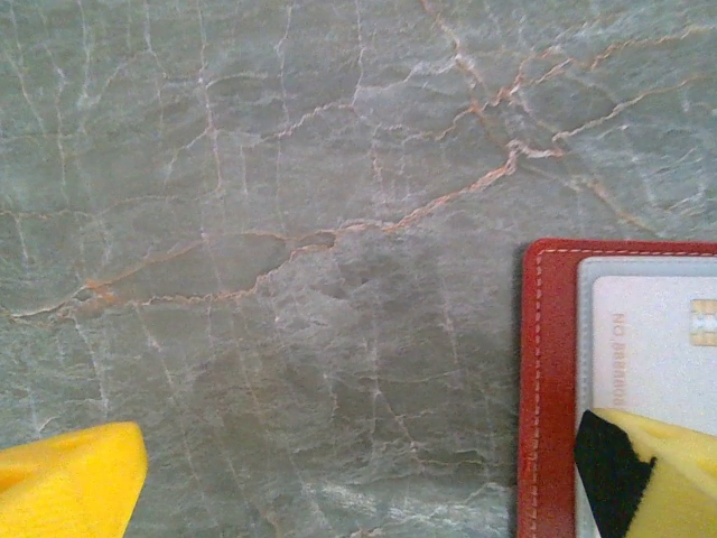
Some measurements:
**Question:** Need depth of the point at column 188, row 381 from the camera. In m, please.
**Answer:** 0.124 m.

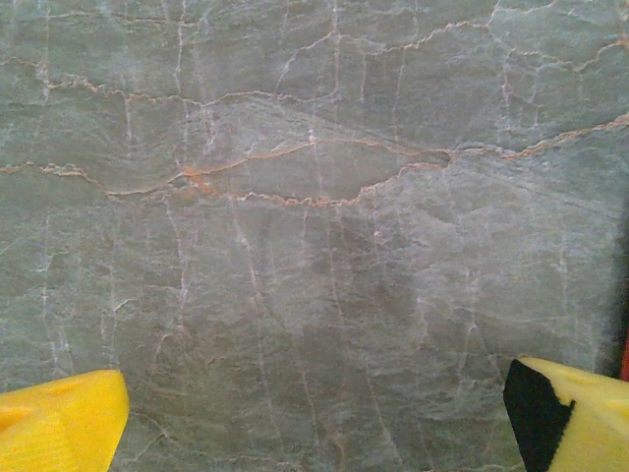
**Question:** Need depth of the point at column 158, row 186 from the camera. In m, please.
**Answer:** 0.112 m.

